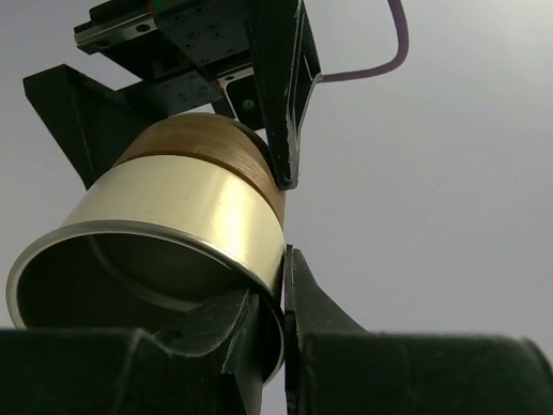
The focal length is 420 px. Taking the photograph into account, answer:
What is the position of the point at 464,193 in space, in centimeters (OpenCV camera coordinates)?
(31.1, -2.4, 67.9)

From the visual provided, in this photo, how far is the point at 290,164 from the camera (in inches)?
6.13

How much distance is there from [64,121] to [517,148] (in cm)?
73.6

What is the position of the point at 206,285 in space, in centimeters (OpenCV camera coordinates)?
(-2.6, 2.9, 15.9)

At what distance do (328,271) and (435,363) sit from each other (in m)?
0.609

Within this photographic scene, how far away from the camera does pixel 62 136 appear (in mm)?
176

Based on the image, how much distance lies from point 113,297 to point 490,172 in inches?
27.17

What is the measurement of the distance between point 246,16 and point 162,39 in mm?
53

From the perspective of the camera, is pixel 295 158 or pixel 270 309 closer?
pixel 270 309

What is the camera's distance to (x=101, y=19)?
0.178 m

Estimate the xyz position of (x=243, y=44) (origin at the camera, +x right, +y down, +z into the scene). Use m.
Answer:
(-0.016, -0.079, 0.202)

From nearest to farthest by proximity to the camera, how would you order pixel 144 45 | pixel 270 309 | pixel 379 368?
pixel 379 368 < pixel 270 309 < pixel 144 45

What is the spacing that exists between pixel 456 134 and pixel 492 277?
244 millimetres

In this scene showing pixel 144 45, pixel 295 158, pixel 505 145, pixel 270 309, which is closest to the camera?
pixel 270 309

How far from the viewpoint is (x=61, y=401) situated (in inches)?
1.23

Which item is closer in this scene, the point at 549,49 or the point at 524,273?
the point at 524,273

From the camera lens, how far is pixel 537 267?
2.204 feet

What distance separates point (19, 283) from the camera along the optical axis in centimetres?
12.1

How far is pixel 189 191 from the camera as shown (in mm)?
120

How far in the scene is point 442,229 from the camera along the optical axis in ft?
2.173

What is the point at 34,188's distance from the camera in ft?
2.000

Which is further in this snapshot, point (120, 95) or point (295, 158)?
point (120, 95)

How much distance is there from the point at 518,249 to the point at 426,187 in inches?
7.30
